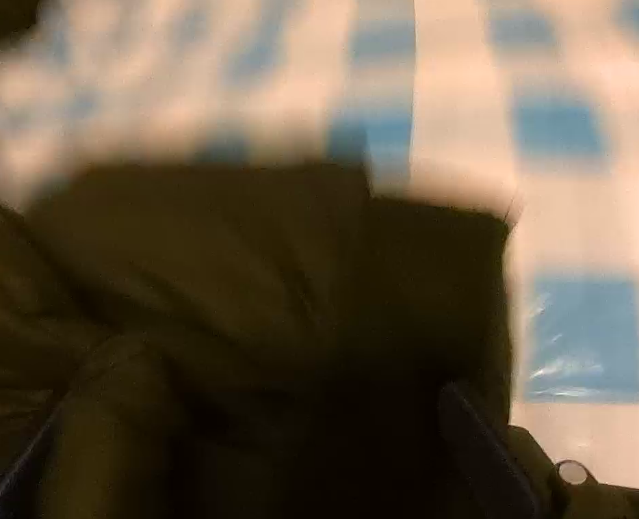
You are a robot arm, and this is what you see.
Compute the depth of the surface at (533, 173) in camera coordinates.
Approximately 0.166 metres

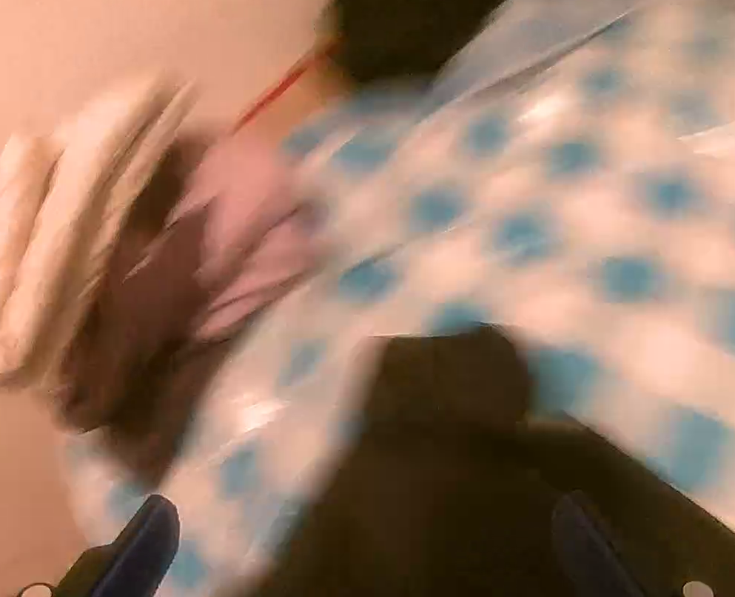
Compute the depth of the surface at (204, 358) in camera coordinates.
Approximately 0.436 metres

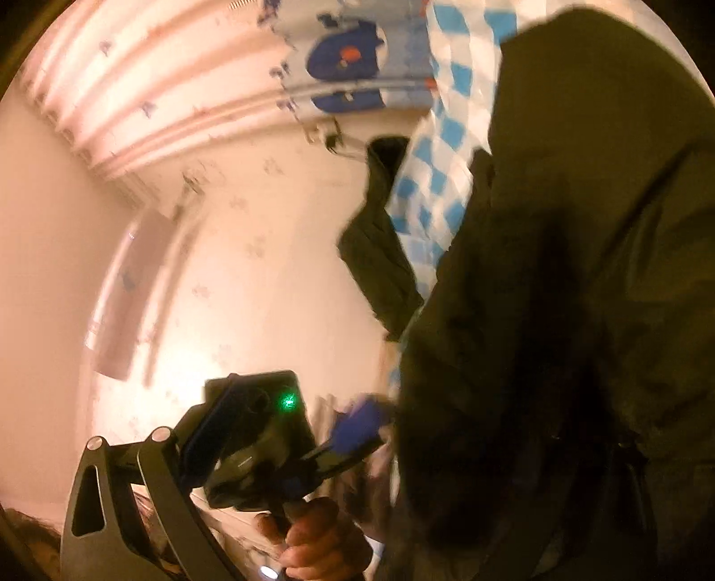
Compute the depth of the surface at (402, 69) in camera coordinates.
Approximately 0.547 metres

